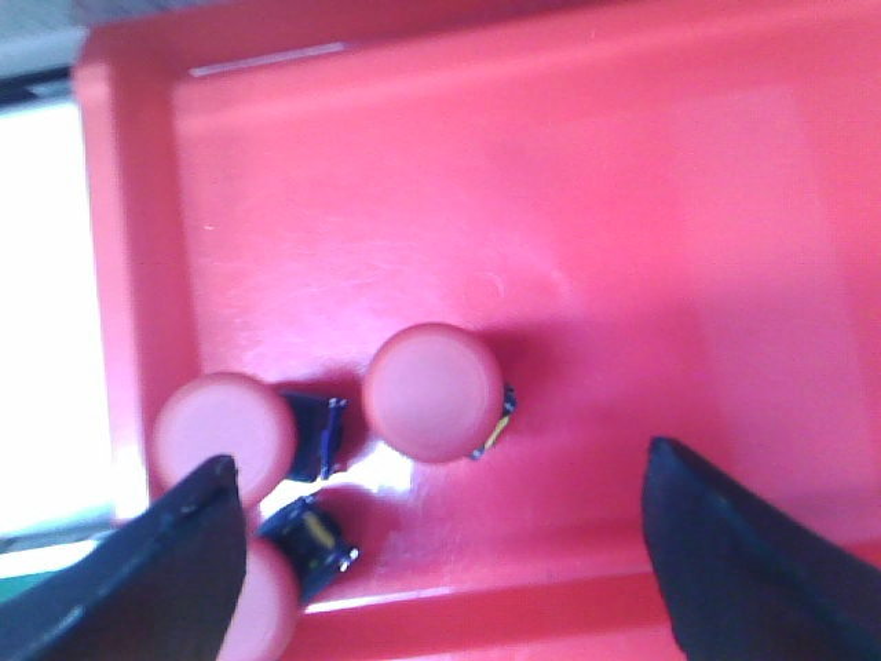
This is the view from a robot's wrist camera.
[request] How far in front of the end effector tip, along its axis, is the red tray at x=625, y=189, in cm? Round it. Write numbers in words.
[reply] Sixteen centimetres.
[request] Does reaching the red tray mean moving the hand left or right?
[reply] Right.
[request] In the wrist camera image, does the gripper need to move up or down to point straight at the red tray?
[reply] Up.
